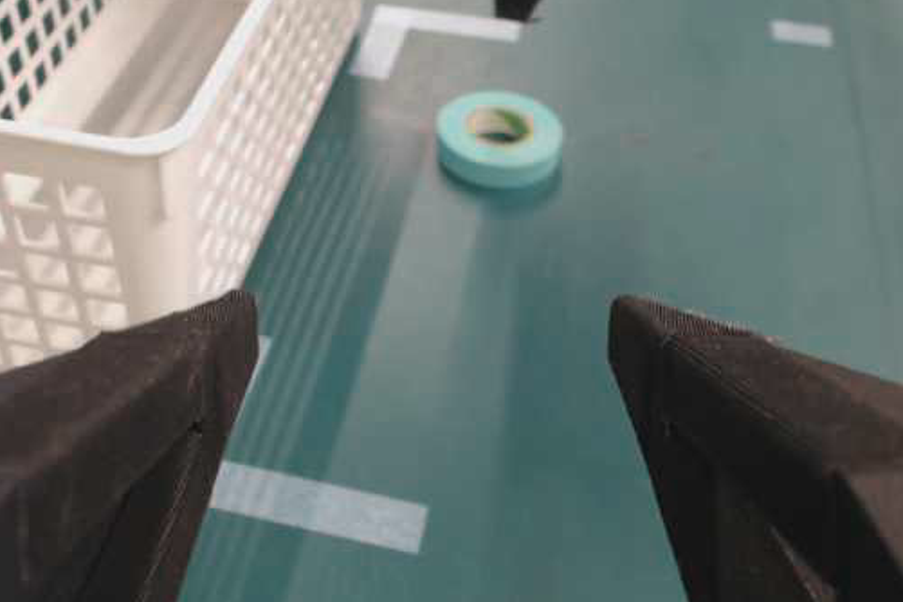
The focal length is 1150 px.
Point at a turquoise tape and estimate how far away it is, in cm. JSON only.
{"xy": [500, 141], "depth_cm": 49.6}
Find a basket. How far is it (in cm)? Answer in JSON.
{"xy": [96, 35], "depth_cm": 50.7}
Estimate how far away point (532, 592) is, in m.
0.337
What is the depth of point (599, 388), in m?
0.396
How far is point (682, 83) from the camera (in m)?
0.537
